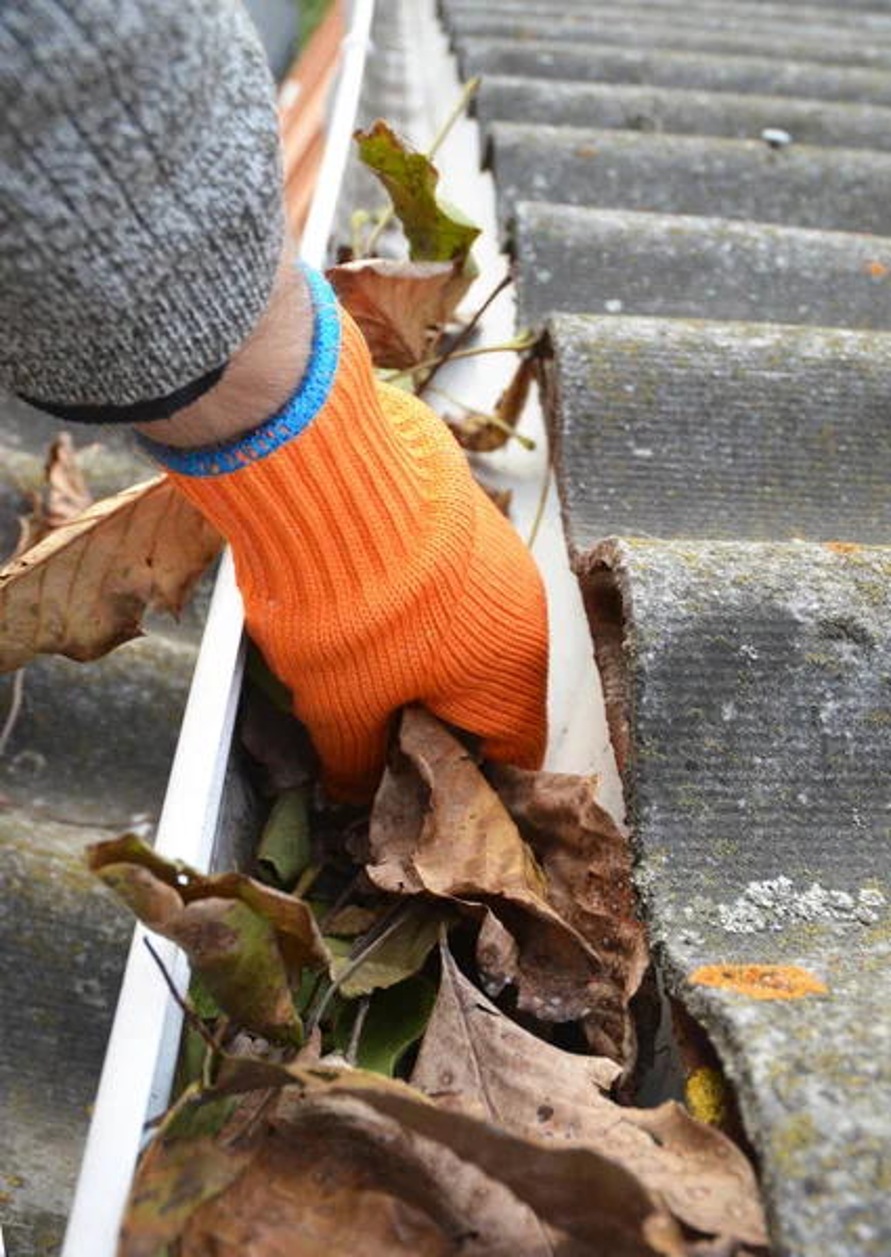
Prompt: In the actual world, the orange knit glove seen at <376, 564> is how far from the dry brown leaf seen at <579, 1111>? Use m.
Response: 0.157m

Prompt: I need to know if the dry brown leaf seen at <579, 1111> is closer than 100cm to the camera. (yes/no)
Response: yes

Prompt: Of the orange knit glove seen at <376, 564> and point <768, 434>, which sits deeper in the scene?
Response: point <768, 434>

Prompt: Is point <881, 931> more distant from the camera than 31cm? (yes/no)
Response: yes

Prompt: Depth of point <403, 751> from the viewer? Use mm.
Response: 520mm

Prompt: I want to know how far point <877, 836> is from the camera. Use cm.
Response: 47.7cm

